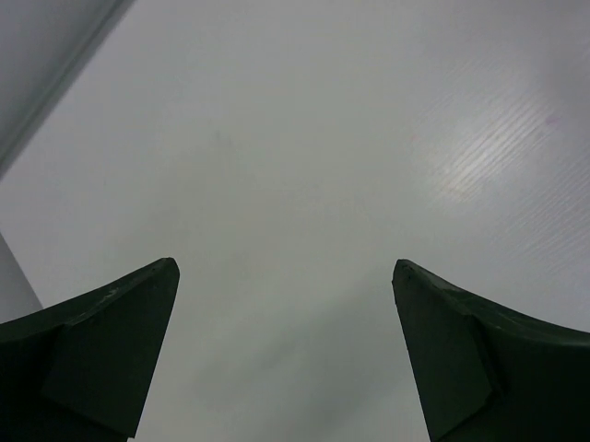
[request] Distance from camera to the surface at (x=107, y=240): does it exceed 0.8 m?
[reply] No
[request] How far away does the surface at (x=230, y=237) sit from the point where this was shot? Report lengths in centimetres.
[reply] 39.4 cm
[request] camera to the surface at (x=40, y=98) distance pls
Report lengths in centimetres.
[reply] 53.3 cm
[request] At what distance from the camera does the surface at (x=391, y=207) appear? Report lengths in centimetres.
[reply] 33.6 cm
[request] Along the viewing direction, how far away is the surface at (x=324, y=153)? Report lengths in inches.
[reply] 14.1 in
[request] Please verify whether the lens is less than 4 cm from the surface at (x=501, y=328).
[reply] No
